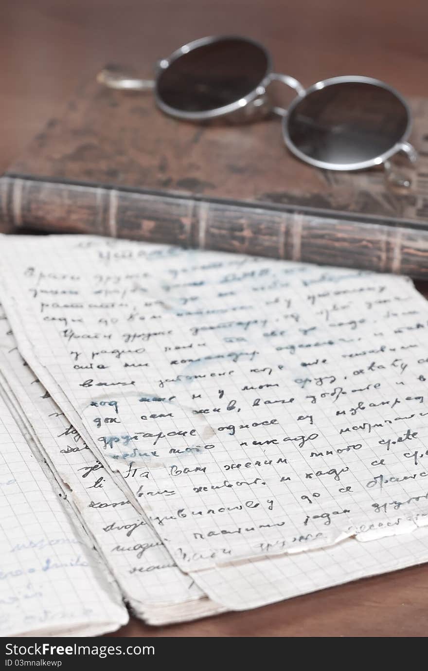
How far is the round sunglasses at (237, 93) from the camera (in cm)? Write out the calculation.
Opposite edges: (98, 74), (390, 167)
Physical span ≈ 11.3 cm
Span in the image = √((390 − 98)² + (167 − 74)²) = 306 px
Focal length ≈ 2210 px
Depth = focal length × physical span / span in the image = 2210 × 11.3 / 306 = 81.6 cm
